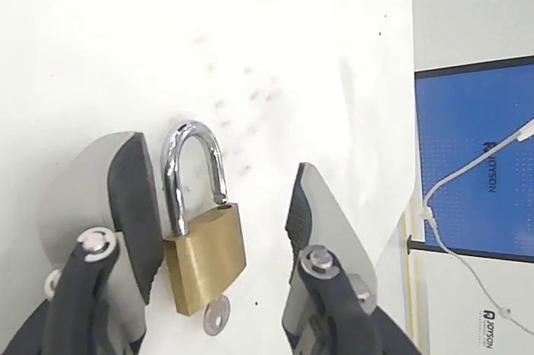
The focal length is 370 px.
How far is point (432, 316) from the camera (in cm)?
359.7
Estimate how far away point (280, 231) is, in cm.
23.0
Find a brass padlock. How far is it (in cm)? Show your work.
Pixel: (205, 248)
Opposite edges: (190, 121), (209, 302)
Apparent size = √((209 − 190)² + (302 − 121)²) = 182 px
Actual size ≈ 7.5 cm
Depth = focal length × actual size ÷ apparent size = 370 × 7.5 ÷ 182 = 15.2 cm
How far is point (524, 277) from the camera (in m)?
2.873
